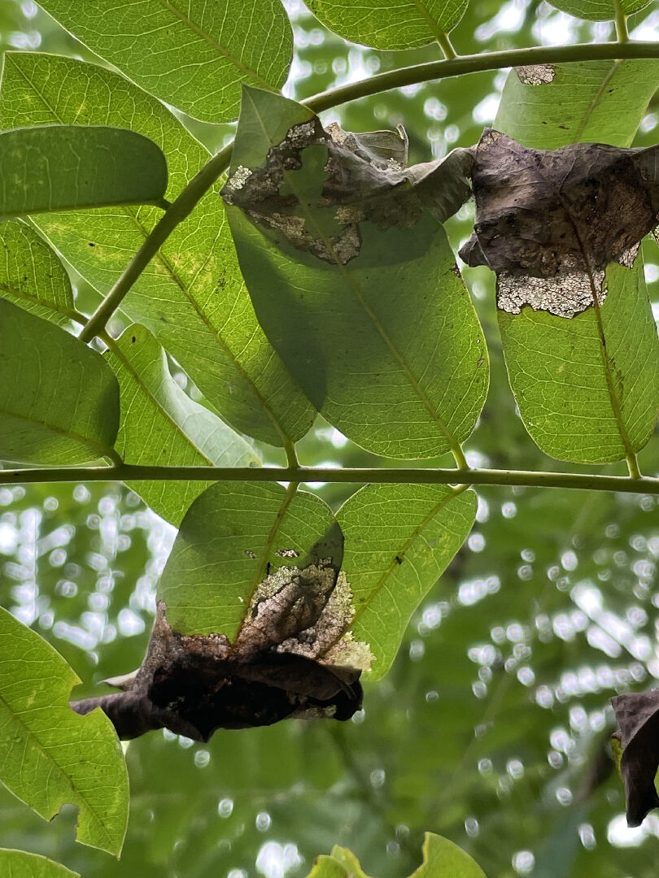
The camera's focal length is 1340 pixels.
how far is the green leaf at pixel [360, 297] from the blackened leaf tissue at pixel [250, 667] in real life
a. 4.6 centimetres
b. 2.8 centimetres
-> a
Range to the blackened leaf tissue at pixel [250, 667]?
a. 29.3 centimetres
b. 8.3 centimetres
c. 15.6 centimetres
-> c
Estimate depth: the leaf midrib at pixel [181, 286].
a. 15.3 centimetres
b. 8.6 centimetres
c. 4.8 centimetres
-> a
distance from camera to the green leaf at pixel [360, 297]?
a. 23.9 centimetres
b. 14.1 centimetres
-> b
22 centimetres — is the spot at pixel [4, 264] closer than that to the camera?
a. No
b. Yes
-> b
